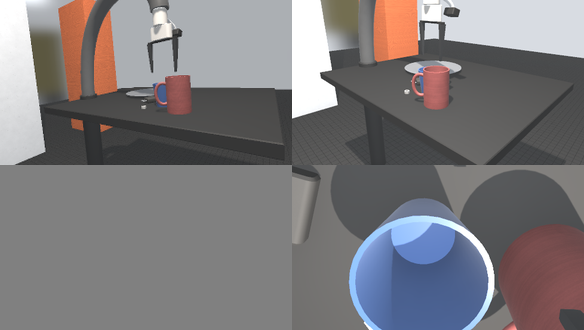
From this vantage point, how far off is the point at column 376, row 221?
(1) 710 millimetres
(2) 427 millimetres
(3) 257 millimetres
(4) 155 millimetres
3
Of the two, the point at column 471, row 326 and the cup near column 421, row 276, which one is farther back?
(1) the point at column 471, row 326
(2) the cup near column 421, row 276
2
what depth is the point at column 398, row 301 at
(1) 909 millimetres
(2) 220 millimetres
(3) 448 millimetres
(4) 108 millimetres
2
